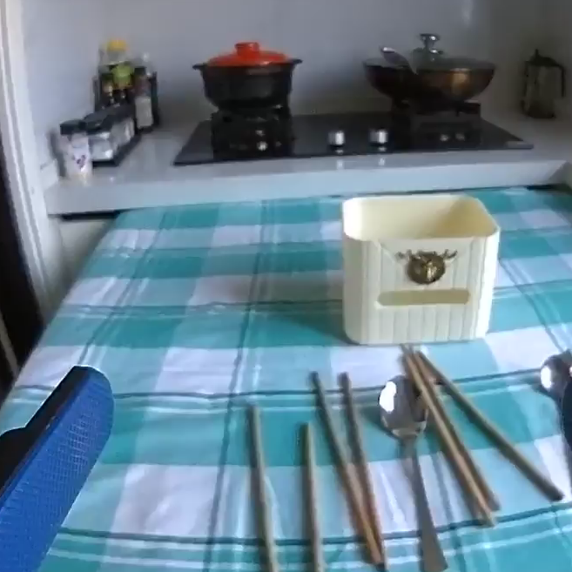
From the lens, the orange lid is about 1166 mm away.
In reality, the cream ribbed utensil box is 159 mm wide.
Seen from the camera, the black gas hob lies at a depth of 1177 mm.
As the crow flies, the metal spoon near (404, 414) to the cream ribbed utensil box near (418, 258) is 158 mm.
